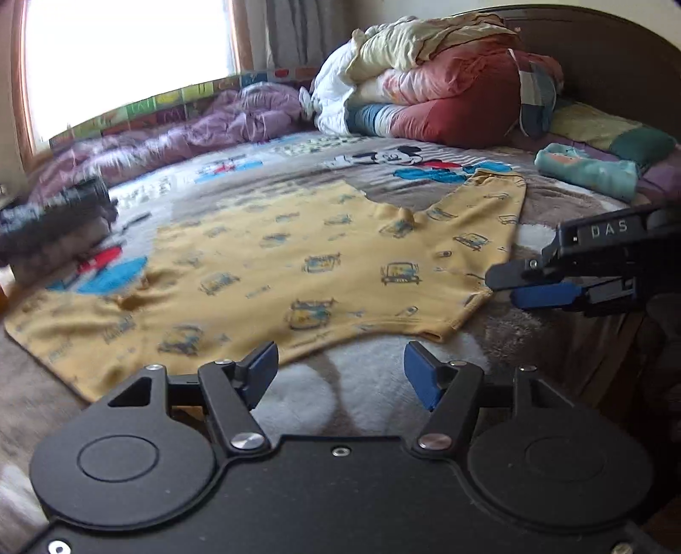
Seen from the camera, the point at (505, 494) lies at a depth of 4.2 cm.
Between the point at (155, 228) and the point at (505, 220), the greater distance from the camera belongs to the point at (155, 228).
The camera is separated from the point at (230, 56) by 151.9 cm.
